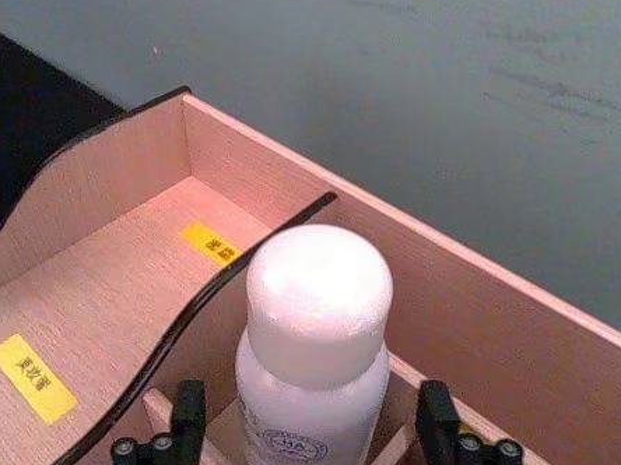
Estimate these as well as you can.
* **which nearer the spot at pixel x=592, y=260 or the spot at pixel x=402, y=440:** the spot at pixel x=402, y=440
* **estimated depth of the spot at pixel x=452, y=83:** 290 millimetres
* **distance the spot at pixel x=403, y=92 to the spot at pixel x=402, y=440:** 193 millimetres
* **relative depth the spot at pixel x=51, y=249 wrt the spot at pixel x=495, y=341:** 46 millimetres
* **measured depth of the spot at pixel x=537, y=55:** 253 millimetres
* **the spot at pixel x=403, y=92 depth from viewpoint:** 313 millimetres
